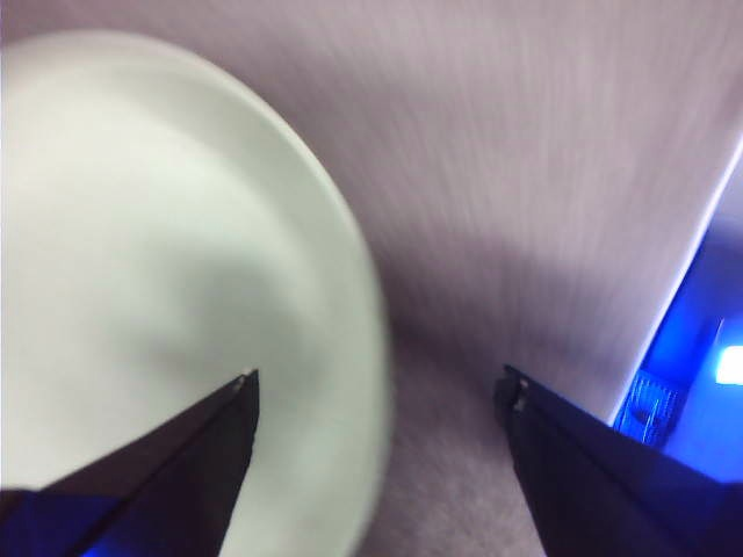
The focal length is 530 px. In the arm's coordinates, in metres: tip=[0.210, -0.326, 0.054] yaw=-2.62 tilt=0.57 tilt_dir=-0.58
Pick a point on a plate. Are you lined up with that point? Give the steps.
Plate: at (151, 280)
Where the gripper would land: (415, 379)
Error right in the image ≈ -0.096 m
Error up in the image ≈ 0.036 m
Image right, in the arm's axes = (cos(yaw), sin(yaw)) = (cos(-2.62), sin(-2.62)) = (-0.867, -0.498)
Image up, in the arm's axes = (-sin(yaw), cos(yaw)) = (0.498, -0.867)
Move = error right × image right + error up × image up = -0.096 × (-0.867, -0.498) + 0.036 × (0.498, -0.867) = (0.101, 0.017) m
New position = tip + move = (0.210, -0.326) + (0.101, 0.017) = (0.311, -0.309) m
Length of the move = √(0.101² + 0.017²) = 0.102 m
Lined up (within 0.02 m)? 0.102 ≥ 0.02, so no
